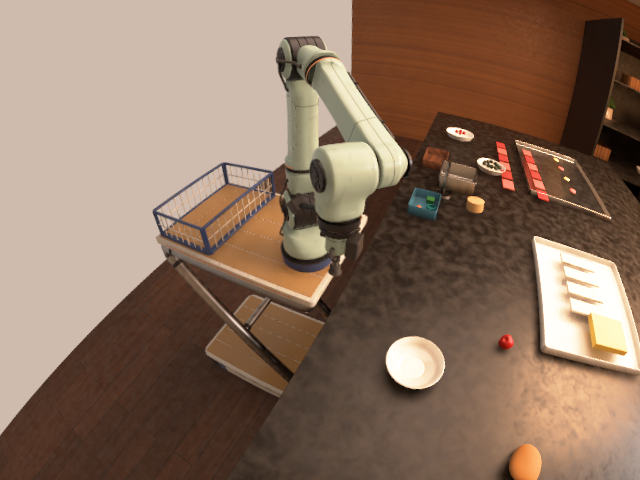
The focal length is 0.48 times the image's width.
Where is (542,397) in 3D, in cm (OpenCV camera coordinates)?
(62.7, 44.4, 63.7)

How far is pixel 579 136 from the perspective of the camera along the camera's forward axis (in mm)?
2680

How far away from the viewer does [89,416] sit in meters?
1.310

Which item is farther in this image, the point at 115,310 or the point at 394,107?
the point at 394,107

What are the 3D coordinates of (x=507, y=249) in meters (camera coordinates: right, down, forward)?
(0.781, 0.040, 1.131)

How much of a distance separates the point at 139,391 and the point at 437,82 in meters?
4.792

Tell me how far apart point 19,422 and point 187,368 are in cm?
143.1

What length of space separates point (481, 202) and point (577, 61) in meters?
3.687

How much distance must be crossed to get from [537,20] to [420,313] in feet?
14.136

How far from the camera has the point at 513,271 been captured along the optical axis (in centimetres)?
103.1

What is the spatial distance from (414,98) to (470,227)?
3587mm

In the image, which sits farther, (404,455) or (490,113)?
(490,113)

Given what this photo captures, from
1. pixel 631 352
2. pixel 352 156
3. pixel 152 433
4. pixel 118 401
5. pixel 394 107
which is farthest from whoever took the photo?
pixel 394 107

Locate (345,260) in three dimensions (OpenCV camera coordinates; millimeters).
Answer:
(198, 160, 2406)

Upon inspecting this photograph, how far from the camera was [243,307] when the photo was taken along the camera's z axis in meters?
1.873

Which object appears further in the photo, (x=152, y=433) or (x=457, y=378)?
(x=152, y=433)

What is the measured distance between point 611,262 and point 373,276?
1.172m

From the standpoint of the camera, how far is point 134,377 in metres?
1.572

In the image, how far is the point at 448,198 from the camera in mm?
1413

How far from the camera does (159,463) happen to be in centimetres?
118.0

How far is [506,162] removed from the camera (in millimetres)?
1823

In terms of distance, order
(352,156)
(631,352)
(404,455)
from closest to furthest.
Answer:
1. (352,156)
2. (404,455)
3. (631,352)

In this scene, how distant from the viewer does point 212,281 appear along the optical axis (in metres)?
2.238
